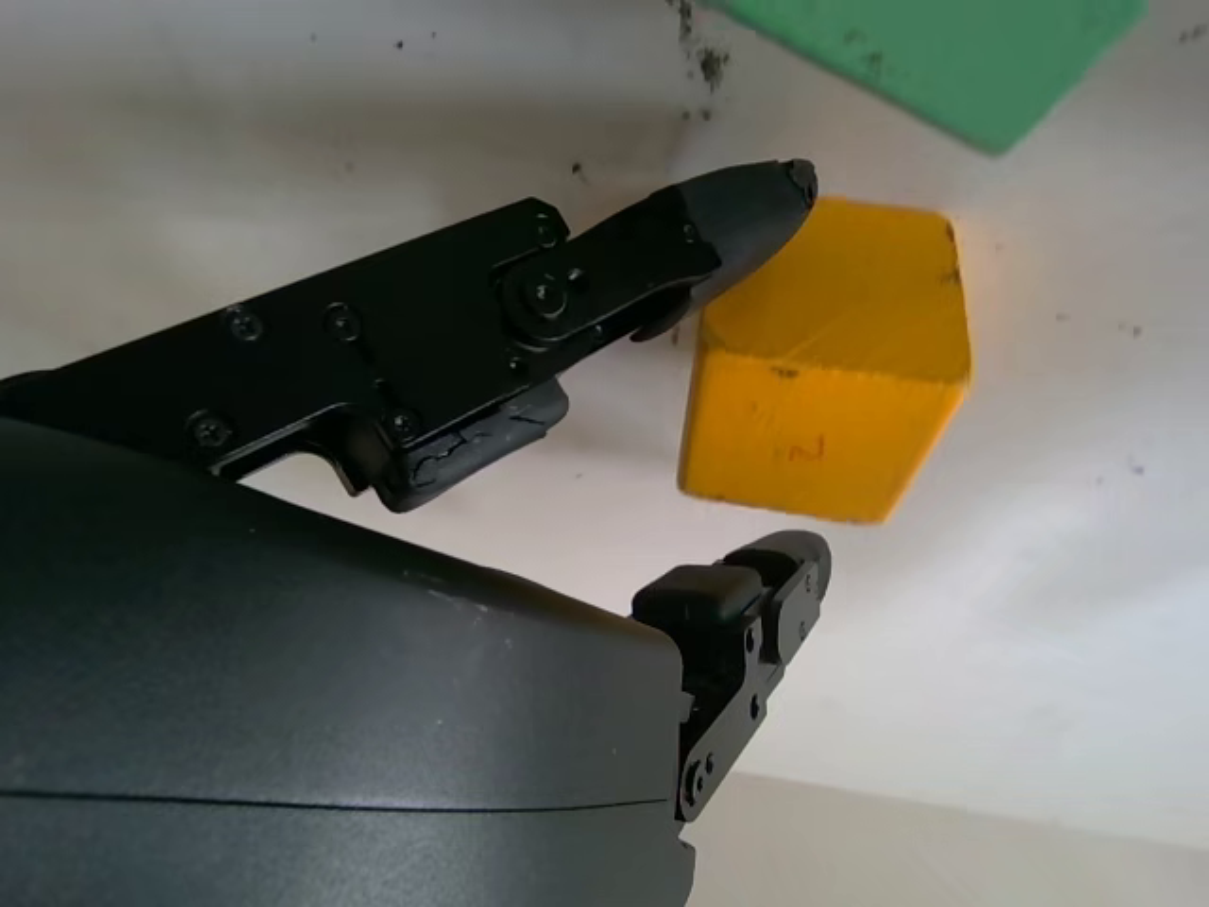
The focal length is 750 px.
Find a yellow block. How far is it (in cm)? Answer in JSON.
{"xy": [834, 359], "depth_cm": 13.0}
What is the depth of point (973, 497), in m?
0.230
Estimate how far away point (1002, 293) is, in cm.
16.5
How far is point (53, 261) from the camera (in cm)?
20.4
